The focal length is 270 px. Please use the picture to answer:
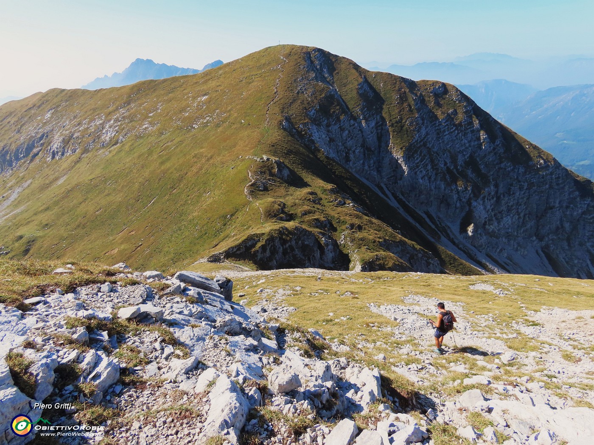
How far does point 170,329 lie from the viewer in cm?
1262

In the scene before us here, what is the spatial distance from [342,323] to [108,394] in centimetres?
1731

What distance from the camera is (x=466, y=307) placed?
26500 millimetres

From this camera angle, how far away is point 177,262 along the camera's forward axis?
65.9 m

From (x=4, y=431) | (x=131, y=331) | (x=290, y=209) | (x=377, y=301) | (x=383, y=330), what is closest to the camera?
(x=4, y=431)

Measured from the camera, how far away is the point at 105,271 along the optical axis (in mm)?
17250

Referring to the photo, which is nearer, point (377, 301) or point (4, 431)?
point (4, 431)

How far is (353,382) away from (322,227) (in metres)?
61.6

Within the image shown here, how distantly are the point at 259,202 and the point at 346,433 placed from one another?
6727 centimetres

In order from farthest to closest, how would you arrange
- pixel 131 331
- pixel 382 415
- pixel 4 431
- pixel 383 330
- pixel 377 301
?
1. pixel 377 301
2. pixel 383 330
3. pixel 131 331
4. pixel 382 415
5. pixel 4 431

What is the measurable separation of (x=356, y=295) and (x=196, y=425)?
26.6 m

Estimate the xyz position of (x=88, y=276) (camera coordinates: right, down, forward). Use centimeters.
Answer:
(-1197, 311, 1550)

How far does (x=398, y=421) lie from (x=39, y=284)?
1719 cm

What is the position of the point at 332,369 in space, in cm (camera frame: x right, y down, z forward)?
(166, 683, 1248)

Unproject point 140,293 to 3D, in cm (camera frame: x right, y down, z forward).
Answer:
(-875, 398, 1509)

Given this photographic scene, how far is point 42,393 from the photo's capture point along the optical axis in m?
7.60

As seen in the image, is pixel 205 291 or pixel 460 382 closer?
pixel 460 382

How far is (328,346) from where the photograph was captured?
16.1 meters

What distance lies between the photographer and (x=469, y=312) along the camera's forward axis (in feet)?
82.3

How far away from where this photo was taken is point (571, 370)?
14.5 m

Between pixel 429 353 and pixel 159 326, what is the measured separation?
1539cm

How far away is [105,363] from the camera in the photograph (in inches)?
360

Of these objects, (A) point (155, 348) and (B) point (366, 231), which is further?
(B) point (366, 231)
